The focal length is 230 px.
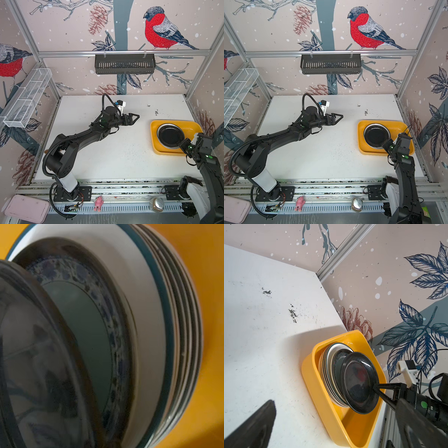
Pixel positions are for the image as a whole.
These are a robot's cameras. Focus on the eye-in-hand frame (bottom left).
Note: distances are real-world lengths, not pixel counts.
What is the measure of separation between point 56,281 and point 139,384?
0.295 feet

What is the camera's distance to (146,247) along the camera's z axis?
123mm

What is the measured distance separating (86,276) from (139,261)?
0.109 ft

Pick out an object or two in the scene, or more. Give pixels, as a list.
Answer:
- grey-teal plate (83, 329)

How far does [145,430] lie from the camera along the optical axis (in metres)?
0.125

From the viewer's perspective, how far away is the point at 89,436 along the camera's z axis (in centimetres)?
8.7

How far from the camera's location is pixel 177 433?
0.560 ft

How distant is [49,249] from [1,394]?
0.099 m

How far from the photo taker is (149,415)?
0.402 ft

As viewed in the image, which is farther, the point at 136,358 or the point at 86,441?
the point at 136,358

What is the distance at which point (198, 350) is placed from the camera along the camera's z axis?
5.31 inches

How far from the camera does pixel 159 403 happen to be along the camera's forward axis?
121 mm

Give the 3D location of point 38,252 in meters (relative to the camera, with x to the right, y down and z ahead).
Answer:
(-0.053, -0.055, 0.158)

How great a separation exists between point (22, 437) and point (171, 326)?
0.114 m

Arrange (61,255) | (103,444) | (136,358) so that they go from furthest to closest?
(61,255) → (136,358) → (103,444)

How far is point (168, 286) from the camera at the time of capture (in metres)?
0.119

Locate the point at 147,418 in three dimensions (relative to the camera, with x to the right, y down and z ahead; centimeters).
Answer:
(1.8, 3.9, 12.3)

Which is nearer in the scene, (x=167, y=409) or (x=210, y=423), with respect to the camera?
(x=167, y=409)
